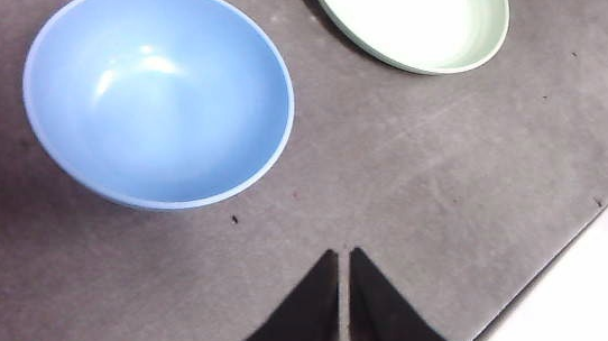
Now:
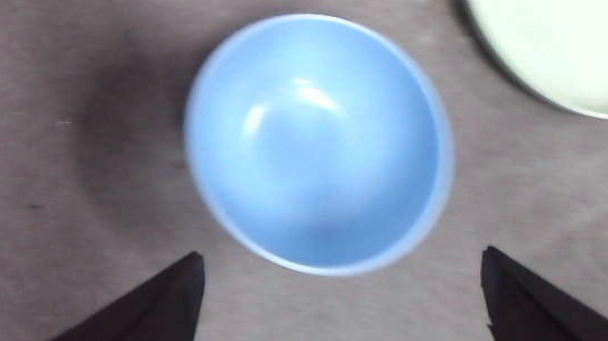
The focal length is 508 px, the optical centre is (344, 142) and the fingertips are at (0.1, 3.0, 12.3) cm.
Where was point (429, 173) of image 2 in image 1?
[279, 119]
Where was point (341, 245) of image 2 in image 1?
[197, 190]
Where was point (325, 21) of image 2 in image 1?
out of view
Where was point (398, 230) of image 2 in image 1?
[252, 170]
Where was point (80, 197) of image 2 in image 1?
out of view
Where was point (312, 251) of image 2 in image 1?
[165, 194]
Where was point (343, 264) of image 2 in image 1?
[197, 199]
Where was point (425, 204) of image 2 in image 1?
[277, 145]
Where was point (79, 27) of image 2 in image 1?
out of view
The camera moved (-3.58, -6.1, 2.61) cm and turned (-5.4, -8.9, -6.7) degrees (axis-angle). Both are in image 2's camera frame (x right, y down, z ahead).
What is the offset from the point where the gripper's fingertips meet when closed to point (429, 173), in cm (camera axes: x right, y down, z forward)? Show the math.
Same point in image 1: (279, 119)
Lens distortion: small
With the camera's turn undone = (279, 119) rotated by (5.4, 8.9, 6.7) degrees = (364, 68)
Parallax in y = 68 − 173 = -105 px
Pixels from centre = 68 − 142 = -74 px
Depth = (focal length × move down − pixels from centre × move ahead) ÷ parallax = (508 × (-6.1) − (-74) × 2.61) ÷ (-105) = (-3098.8 − (-193.14)) ÷ (-105) = -2905.66 ÷ (-105) = 27.7 cm
Right of the camera = (x − centre x) × depth ÷ focal length = (429 − 344) × 27.7 ÷ 508 = 4.6 cm
Down from the camera = (y − centre y) × depth ÷ focal length = (173 − 142) × 27.7 ÷ 508 = 1.7 cm
From the fingertips = (right, down, depth) − fingertips = (4.6, 1.7, 27.7) − (0.1, 3.0, 12.3) = (4.5, -1.3, 15.4) cm
Would closing now pinch that exact spot? no
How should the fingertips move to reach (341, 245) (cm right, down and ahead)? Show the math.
Same point in image 1: (197, 190)
Lens distortion: small
With the camera's turn undone = (197, 190) rotated by (5.4, 8.9, 6.7) degrees = (278, 129)
Parallax in y = 129 − 245 = -116 px
Pixels from centre = 129 − 142 = -13 px
Depth = (focal length × move down − pixels from centre × move ahead) ÷ parallax = (508 × (-6.1) − (-13) × 2.61) ÷ (-116) = (-3098.8 − (-33.93)) ÷ (-116) = -3064.87 ÷ (-116) = 26.4 cm
Right of the camera = (x − centre x) × depth ÷ focal length = (341 − 344) × 26.4 ÷ 508 = -0.2 cm
Down from the camera = (y − centre y) × depth ÷ focal length = (245 − 142) × 26.4 ÷ 508 = 5.4 cm
From the fingertips = (right, down, depth) − fingertips = (-0.2, 5.4, 26.4) − (0.1, 3.0, 12.3) = (-0.3, 2.4, 14.1) cm
Would closing now pinch that exact spot? no
